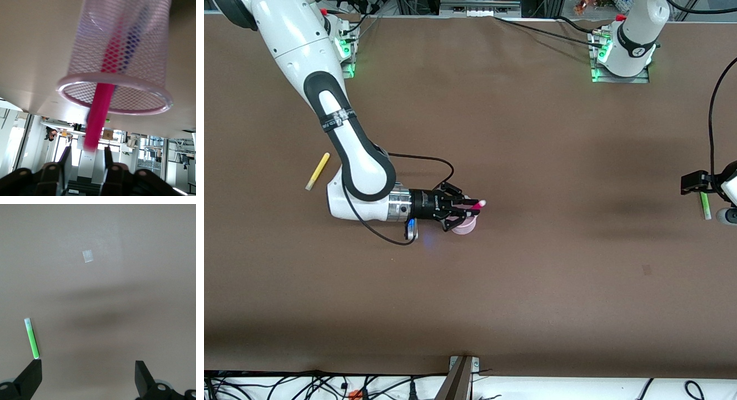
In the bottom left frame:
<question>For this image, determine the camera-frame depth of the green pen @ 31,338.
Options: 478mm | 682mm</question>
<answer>478mm</answer>
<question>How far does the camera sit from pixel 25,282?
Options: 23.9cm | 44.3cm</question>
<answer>44.3cm</answer>
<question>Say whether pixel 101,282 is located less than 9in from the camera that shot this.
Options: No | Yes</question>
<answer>No</answer>
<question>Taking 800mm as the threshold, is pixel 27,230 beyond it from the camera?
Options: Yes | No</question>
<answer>No</answer>
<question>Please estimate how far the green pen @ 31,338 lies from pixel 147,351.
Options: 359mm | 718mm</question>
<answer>359mm</answer>
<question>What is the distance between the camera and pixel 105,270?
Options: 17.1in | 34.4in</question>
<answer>17.1in</answer>
